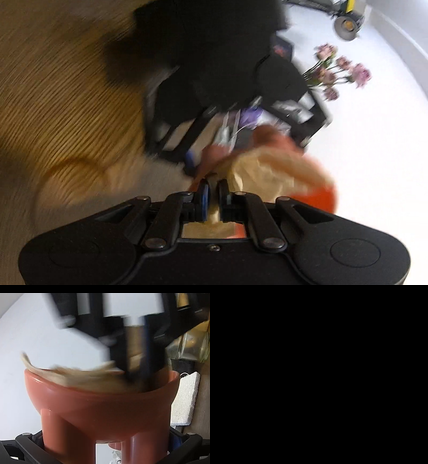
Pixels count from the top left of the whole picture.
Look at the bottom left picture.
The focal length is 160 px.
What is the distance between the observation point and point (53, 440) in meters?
0.089

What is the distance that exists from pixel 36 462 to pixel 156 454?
0.074 metres

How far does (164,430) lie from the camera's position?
0.310 ft

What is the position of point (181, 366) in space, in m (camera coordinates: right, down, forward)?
(0.219, -0.039, 0.424)

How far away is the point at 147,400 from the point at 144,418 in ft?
0.035

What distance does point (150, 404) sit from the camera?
8.4cm

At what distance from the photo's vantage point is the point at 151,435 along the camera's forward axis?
9.2cm

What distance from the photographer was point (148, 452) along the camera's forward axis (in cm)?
9.3

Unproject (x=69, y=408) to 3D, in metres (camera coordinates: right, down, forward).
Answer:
(-0.019, 0.016, 0.081)

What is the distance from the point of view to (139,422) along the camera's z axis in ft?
0.284

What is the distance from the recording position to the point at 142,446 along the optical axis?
0.305ft

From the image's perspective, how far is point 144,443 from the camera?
93 mm
